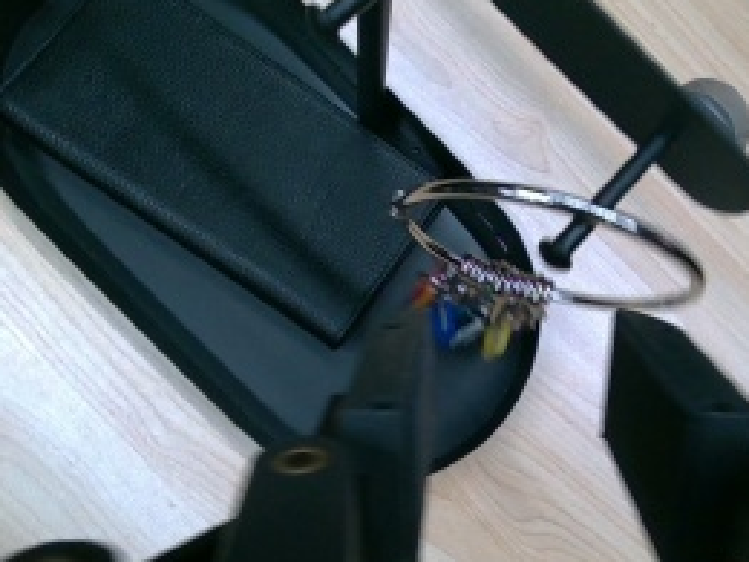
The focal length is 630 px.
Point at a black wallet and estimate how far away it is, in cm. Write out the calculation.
Position in the image: (171, 113)
Endpoints: (54, 31), (389, 267)
Span in pixels = √((389 - 54)² + (267 - 31)²) = 410 px
Physical span ≈ 19.4 cm
Distance = focal length · physical span / span in pixels = 630 · 19.4 / 410 = 29.8 cm
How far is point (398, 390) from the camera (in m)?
0.080
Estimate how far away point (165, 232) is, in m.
0.290
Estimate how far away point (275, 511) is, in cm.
6.3
